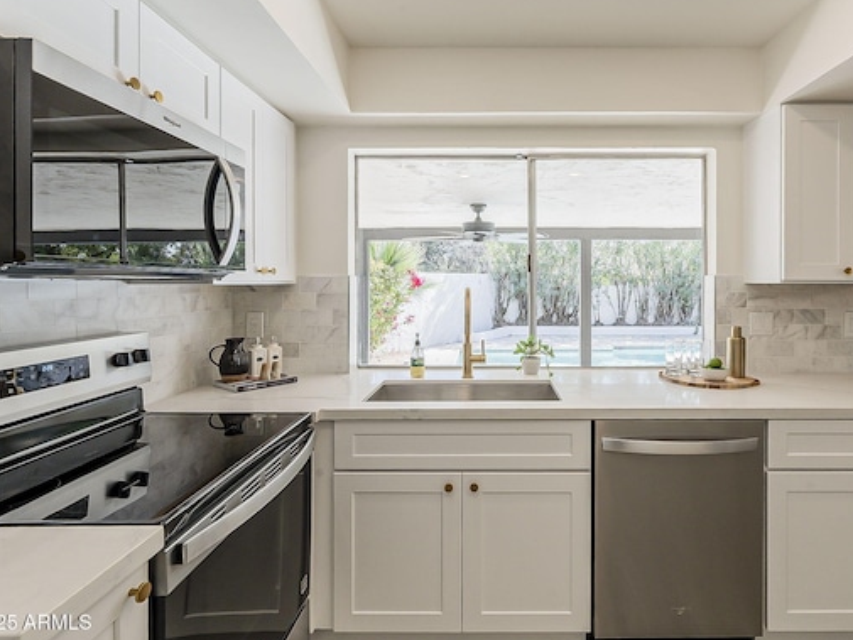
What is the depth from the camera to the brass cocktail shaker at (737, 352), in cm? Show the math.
Opposite edges: (736, 325), (735, 379)
True size across the view ≈ 21.9 cm
Size in pixels = √((736 − 735)² + (379 − 325)²) = 54 px
Focal length ≈ 630 px
Distance from the camera = focal length × true size / size in pixels = 630 × 21.9 / 54 = 255.5 cm
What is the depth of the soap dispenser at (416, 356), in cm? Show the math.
Opposite edges: (417, 333), (417, 378)
True size across the view ≈ 19.4 cm
Size in pixels = 378 − 333 = 45 px
Distance from the camera = focal length × true size / size in pixels = 630 × 19.4 / 45 = 271.6 cm
